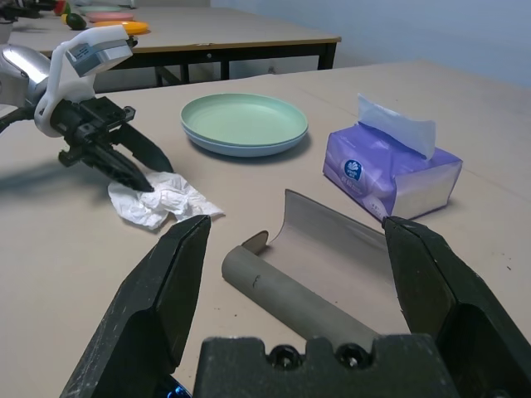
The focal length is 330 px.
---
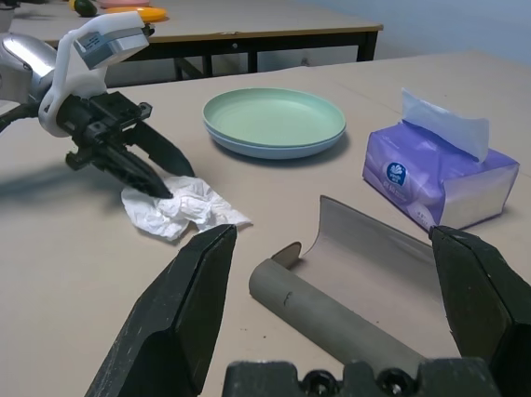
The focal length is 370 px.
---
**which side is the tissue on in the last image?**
right

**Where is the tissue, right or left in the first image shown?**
right

